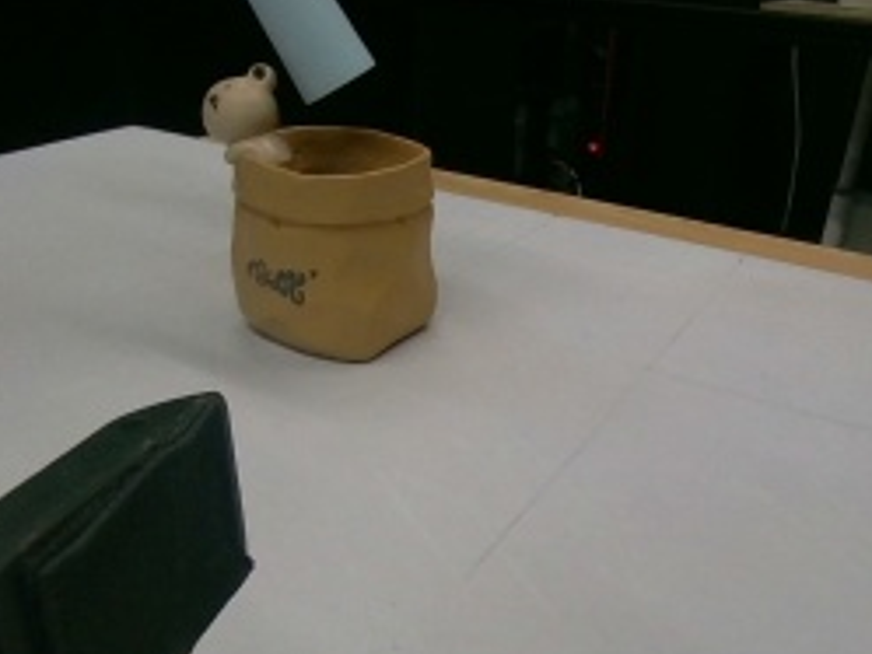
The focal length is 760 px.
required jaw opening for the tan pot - 78 mm.
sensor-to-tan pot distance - 282 mm.
